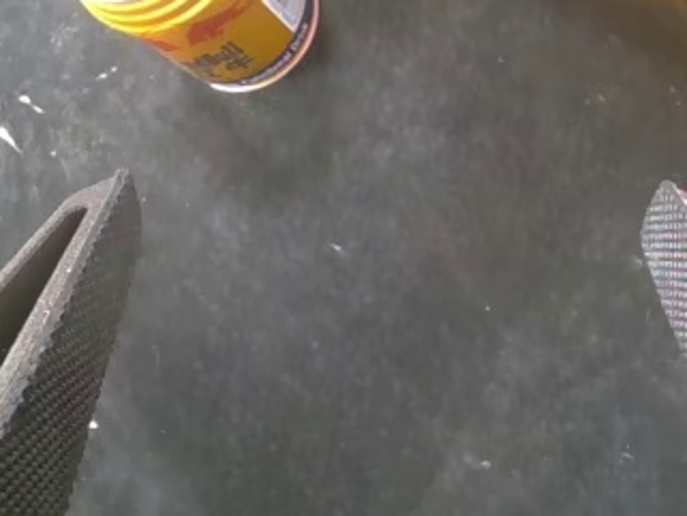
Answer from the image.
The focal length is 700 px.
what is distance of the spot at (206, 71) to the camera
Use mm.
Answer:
254 millimetres
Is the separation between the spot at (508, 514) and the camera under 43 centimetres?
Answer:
Yes
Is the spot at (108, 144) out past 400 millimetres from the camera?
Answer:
No
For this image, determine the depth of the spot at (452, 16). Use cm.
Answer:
26 centimetres
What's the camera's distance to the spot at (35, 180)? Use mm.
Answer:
311 millimetres
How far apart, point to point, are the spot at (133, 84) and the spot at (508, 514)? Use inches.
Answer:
9 inches
